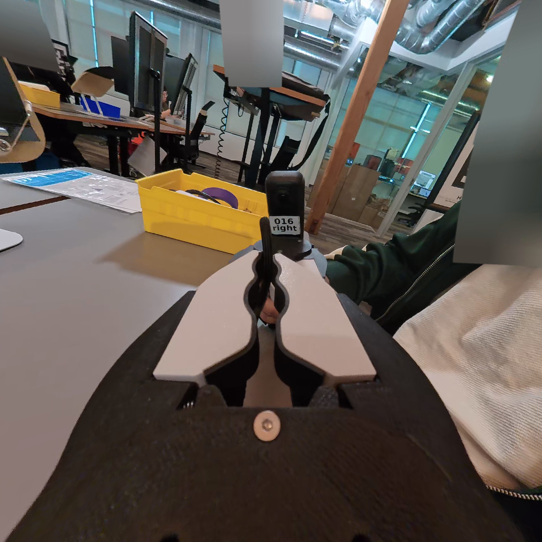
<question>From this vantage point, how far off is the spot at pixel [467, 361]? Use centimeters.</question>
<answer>25 centimeters</answer>
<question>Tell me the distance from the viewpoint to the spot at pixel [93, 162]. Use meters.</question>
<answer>3.30 meters</answer>
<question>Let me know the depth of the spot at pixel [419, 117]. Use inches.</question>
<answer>192 inches</answer>
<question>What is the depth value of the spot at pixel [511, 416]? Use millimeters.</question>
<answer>195 millimeters</answer>
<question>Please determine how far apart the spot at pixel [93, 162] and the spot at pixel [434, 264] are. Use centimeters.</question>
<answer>438 centimeters</answer>
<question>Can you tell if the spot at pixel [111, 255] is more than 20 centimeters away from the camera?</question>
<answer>Yes</answer>
